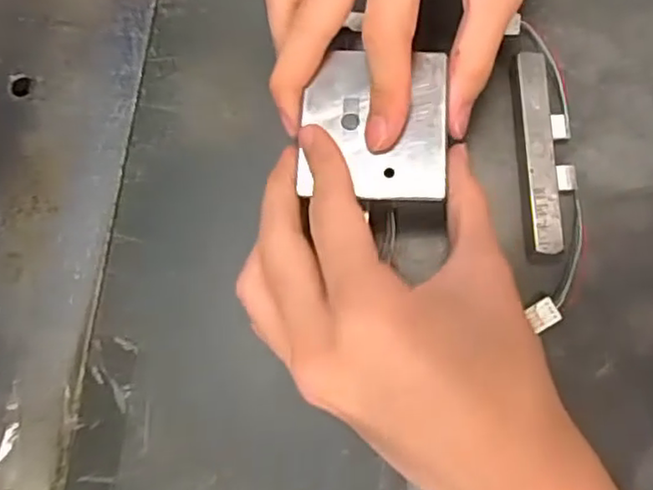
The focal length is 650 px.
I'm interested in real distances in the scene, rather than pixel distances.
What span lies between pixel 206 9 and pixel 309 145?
0.127 m

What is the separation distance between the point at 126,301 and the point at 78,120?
3.72 inches

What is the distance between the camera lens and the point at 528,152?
0.943 feet

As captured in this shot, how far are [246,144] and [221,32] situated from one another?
0.208 ft

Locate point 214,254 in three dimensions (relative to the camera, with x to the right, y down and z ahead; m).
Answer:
(-0.050, 0.003, 0.315)

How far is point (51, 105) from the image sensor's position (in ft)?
1.123

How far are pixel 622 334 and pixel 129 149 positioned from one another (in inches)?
9.82

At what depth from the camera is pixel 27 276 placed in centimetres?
32.9

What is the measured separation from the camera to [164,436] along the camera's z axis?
30.8 centimetres

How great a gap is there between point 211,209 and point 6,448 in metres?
0.132

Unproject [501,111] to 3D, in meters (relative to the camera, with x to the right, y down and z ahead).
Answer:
(0.086, -0.066, 0.306)

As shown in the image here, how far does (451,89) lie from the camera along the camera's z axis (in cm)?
26.3

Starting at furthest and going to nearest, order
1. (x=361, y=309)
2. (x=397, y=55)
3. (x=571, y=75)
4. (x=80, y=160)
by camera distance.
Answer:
(x=80, y=160) > (x=571, y=75) > (x=397, y=55) > (x=361, y=309)

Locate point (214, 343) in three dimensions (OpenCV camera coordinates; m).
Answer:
(-0.048, 0.042, 0.309)

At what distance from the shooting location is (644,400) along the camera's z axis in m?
0.281

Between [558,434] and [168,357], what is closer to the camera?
[558,434]

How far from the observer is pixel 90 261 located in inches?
12.77

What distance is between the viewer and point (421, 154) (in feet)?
0.857

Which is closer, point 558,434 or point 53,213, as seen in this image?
point 558,434

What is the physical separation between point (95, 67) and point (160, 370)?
154 mm

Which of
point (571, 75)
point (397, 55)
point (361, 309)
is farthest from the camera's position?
point (571, 75)

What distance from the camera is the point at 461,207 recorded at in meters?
0.252

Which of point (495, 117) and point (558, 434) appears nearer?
point (558, 434)
